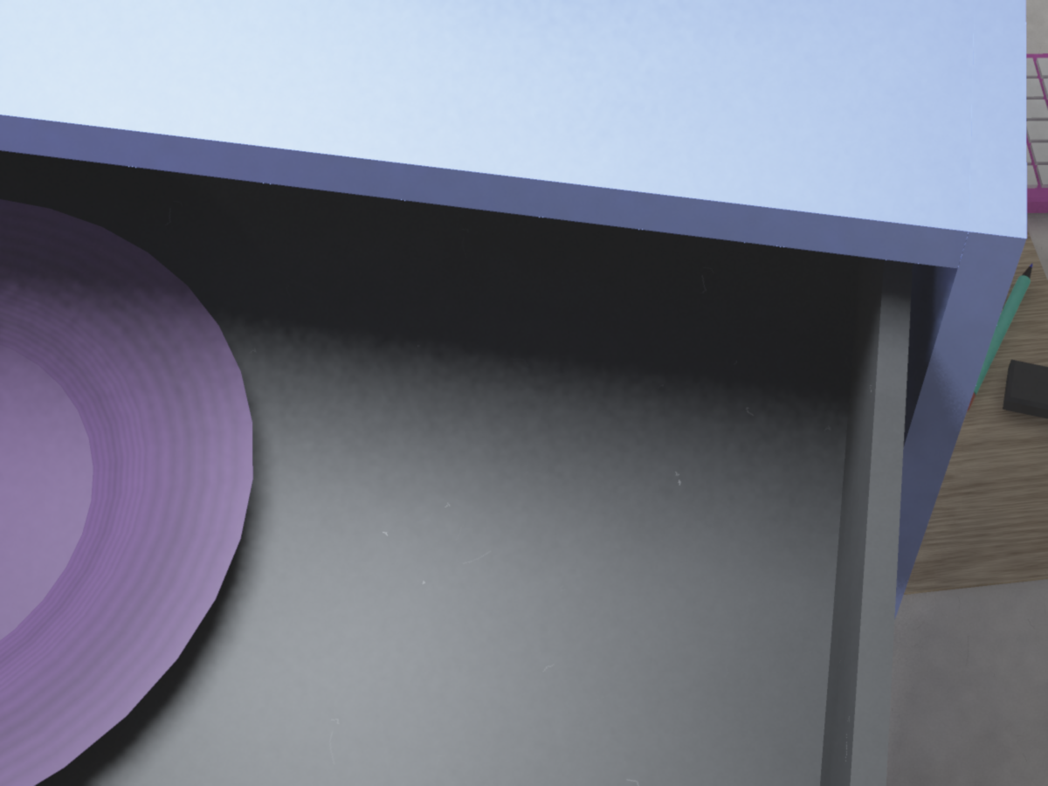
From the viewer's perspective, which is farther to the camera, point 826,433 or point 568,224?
point 568,224

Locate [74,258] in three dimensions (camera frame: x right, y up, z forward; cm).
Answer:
(-14.8, 4.4, 54.6)

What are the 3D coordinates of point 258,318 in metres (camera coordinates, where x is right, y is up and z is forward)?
(-0.087, 0.025, 0.546)

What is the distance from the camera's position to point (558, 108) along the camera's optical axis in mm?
460

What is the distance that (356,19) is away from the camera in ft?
1.58

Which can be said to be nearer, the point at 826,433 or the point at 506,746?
the point at 506,746

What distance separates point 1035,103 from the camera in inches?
41.06

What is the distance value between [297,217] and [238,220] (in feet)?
0.07

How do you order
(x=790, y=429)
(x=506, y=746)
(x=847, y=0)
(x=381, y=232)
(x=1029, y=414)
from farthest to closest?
(x=1029, y=414)
(x=381, y=232)
(x=790, y=429)
(x=847, y=0)
(x=506, y=746)

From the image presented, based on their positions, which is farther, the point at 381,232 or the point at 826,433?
the point at 381,232

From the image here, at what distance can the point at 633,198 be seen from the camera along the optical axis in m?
0.44

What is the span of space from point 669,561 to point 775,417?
0.06 meters

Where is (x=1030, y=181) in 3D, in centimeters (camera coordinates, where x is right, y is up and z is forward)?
(30.6, 12.8, 100.3)

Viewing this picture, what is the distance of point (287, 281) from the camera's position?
0.56 metres

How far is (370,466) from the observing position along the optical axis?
51.0cm

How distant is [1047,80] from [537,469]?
0.68 metres

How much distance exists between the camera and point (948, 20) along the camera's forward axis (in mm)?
480

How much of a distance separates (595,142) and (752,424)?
0.12 meters

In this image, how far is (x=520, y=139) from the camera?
0.45 meters

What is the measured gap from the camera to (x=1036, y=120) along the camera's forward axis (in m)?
1.04

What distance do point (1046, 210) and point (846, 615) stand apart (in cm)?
63.8

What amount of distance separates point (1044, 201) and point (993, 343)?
11.5 cm

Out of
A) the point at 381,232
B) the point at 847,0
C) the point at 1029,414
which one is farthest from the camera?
the point at 1029,414
